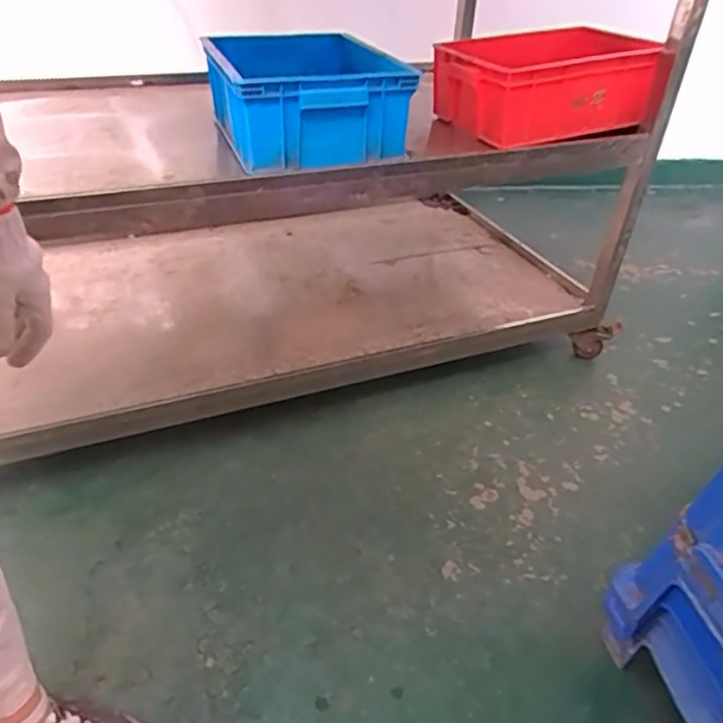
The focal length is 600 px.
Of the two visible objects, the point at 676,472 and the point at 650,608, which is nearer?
the point at 650,608

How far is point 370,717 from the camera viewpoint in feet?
2.74

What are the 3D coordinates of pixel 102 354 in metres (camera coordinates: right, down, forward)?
(-0.573, -0.016, 1.321)

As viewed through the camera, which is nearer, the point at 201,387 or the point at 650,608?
the point at 650,608

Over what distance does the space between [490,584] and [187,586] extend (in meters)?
0.51

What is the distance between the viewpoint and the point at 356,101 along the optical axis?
0.98 meters

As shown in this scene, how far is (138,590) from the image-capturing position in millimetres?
973

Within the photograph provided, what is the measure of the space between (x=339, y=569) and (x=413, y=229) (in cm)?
122.2

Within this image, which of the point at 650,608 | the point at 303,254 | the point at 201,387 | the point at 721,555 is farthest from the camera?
the point at 303,254

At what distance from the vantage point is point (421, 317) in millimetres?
1449

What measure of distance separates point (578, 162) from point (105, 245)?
1228 mm

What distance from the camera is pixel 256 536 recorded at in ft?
3.52

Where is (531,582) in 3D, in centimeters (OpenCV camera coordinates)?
(29.1, 37.8, 102.2)

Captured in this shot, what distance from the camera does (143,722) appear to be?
80.8 cm

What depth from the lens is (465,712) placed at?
2.782ft

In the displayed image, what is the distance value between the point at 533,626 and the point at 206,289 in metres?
1.07

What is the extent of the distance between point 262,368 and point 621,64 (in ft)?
3.07

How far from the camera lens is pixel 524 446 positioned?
1.29m

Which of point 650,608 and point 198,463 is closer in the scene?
point 650,608

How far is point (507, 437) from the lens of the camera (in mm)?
1315

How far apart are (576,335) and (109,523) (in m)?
1.16

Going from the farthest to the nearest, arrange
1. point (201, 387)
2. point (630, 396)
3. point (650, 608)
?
1. point (630, 396)
2. point (201, 387)
3. point (650, 608)

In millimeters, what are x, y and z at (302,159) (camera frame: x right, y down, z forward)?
(-104, -356, 1051)
